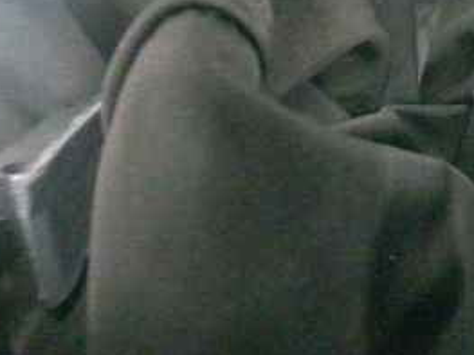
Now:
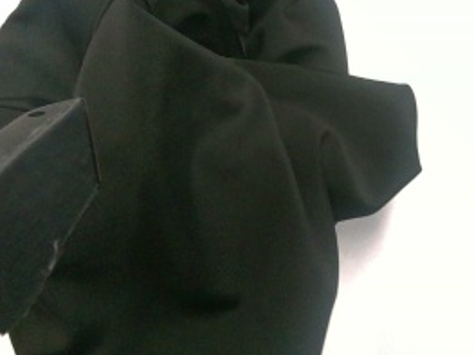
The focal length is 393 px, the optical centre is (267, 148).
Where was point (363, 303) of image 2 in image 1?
out of view
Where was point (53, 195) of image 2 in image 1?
on the gripper
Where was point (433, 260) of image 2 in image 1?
out of view
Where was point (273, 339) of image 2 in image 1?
out of view
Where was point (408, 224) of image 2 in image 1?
out of view
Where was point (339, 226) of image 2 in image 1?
out of view
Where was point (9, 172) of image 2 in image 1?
on the gripper
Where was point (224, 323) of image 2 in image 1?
out of view
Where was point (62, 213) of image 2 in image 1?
on the gripper
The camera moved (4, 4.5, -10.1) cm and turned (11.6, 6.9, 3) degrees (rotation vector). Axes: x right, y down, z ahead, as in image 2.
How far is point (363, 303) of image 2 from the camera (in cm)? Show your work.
In image 1: out of view, so can't triangulate
Estimated depth ≈ 19.6 cm
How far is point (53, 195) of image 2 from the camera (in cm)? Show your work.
In image 1: it moves with the camera, so can't triangulate
Estimated depth ≈ 7.2 cm
